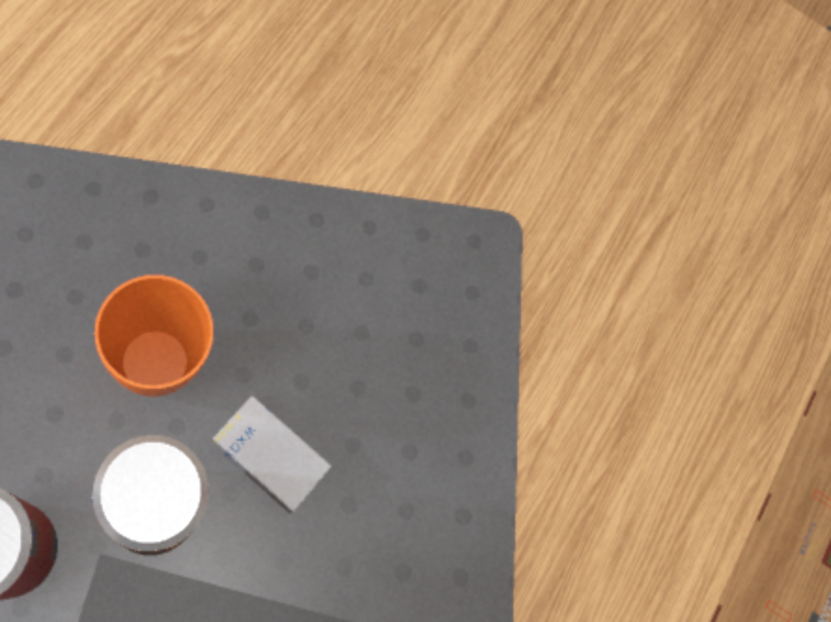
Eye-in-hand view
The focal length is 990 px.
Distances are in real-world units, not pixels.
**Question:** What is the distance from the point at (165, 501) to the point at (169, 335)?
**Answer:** Around 16.9cm

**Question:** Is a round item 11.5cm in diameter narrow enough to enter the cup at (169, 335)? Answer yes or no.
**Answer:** No

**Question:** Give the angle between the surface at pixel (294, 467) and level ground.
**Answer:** Around 0°

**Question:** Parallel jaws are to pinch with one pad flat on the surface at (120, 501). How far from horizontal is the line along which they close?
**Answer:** Around 90°

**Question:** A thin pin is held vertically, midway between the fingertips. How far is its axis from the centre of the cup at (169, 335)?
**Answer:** Around 15.0cm

